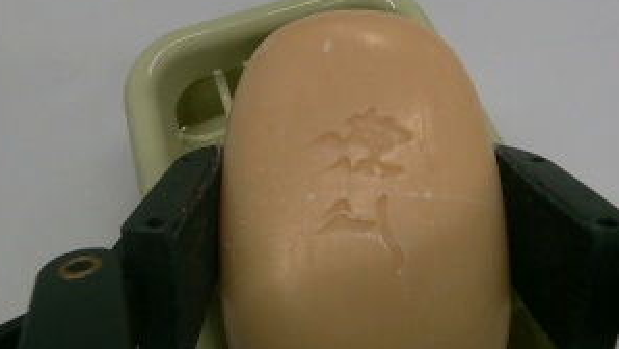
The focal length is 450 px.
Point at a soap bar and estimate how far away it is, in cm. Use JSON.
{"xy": [366, 291], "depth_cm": 7.3}
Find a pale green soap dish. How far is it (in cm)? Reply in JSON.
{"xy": [185, 73], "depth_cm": 12.5}
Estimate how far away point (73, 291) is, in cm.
6.0
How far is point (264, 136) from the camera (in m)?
0.084
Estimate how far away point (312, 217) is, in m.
0.076
